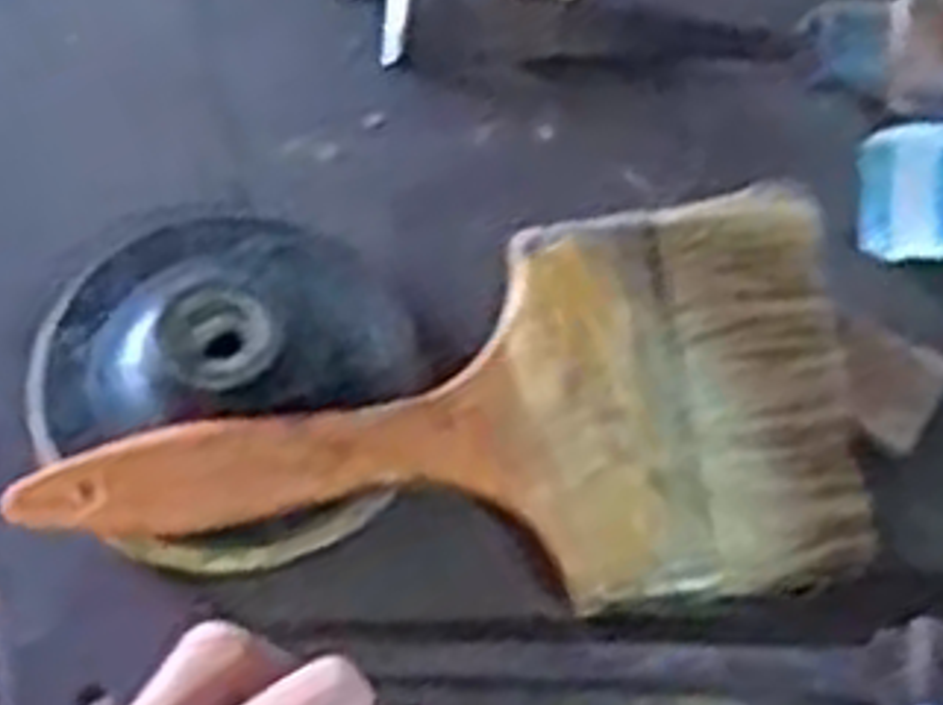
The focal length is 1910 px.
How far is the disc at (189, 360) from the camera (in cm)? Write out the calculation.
Edge pixels: (26, 373), (429, 373)
Real span across the line of sight: about 9.3 cm
Span in the image = 429 - 26 = 403 px
Distance = focal length * real span / span in the image = 1910 * 9.3 / 403 = 44.1 cm
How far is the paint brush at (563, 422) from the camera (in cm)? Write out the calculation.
Edge pixels: (1, 515), (845, 361)
Real span across the line of sight: about 19.4 cm
Span in the image = sqrt((845 - 1)^2 + (515 - 361)^2) = 858 px
Distance = focal length * real span / span in the image = 1910 * 19.4 / 858 = 43.2 cm
